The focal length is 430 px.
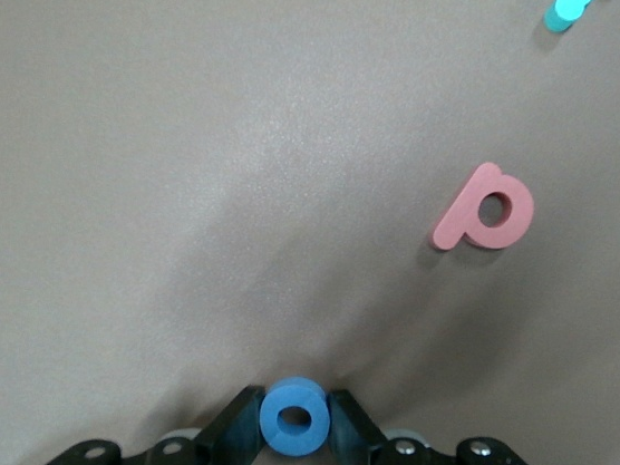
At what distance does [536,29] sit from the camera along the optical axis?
5.72 inches

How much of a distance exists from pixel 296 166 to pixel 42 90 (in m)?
0.093

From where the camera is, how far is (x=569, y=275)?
0.145 meters

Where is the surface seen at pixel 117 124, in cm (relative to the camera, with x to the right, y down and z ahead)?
(-6.7, -3.8, 15.4)

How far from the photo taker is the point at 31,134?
6.12 inches

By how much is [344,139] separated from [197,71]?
0.183ft

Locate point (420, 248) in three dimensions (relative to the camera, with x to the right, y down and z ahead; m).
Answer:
(0.038, 0.005, 0.148)

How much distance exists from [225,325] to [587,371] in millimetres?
127

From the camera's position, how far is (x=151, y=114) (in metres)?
0.153

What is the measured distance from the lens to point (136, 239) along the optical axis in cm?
15.3

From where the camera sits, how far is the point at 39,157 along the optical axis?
15.5 centimetres

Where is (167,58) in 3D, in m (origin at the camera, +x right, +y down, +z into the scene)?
(-0.049, -0.060, 0.153)

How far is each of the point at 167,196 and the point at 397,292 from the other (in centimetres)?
8.7

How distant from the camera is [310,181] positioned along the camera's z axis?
150mm

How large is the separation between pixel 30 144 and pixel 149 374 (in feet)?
0.301

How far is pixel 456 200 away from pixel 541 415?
0.266 feet

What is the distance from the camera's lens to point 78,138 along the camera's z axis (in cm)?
15.5

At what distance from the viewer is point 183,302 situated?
0.153 m
